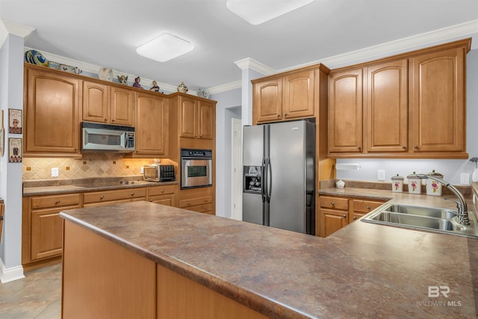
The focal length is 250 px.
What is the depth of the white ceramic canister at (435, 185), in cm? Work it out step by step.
Opposite edges: (434, 169), (434, 195)
True size: about 27.4 cm
Size in the image = 195 - 169 = 26 px
Depth = focal length * true size / size in the image = 250 * 27.4 / 26 = 263.5 cm
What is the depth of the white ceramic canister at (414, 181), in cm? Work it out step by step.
Opposite edges: (413, 171), (416, 194)
True size: about 25.0 cm
Size in the image = sqrt((416 - 413)^2 + (194 - 171)^2) = 23 px
Depth = focal length * true size / size in the image = 250 * 25.0 / 23 = 271.7 cm
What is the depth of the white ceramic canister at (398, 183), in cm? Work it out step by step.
Opposite edges: (397, 174), (397, 192)
True size: about 21.3 cm
Size in the image = 192 - 174 = 18 px
Depth = focal length * true size / size in the image = 250 * 21.3 / 18 = 295.8 cm
